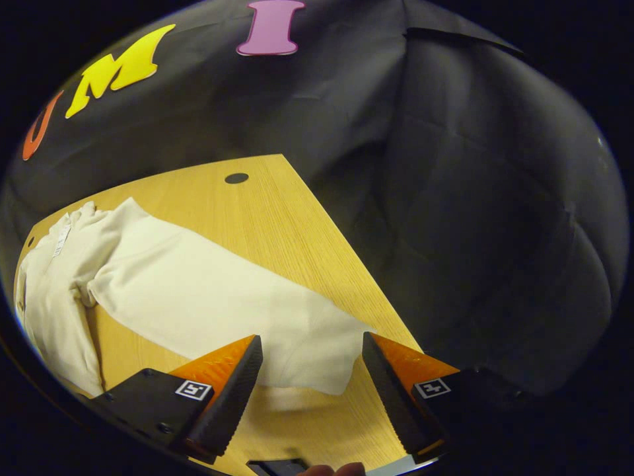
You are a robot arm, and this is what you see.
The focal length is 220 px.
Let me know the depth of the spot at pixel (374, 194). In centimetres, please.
67.0
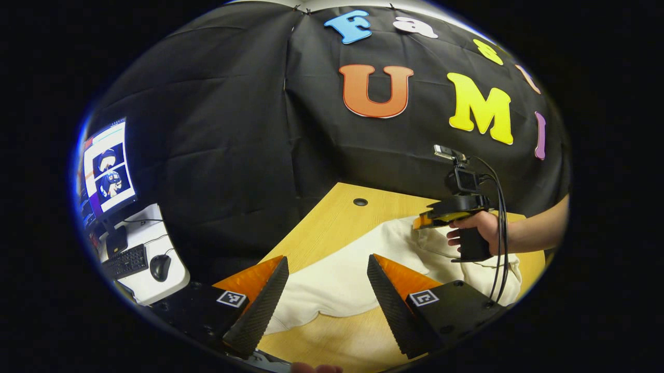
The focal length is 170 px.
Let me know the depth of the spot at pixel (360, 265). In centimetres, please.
30.9
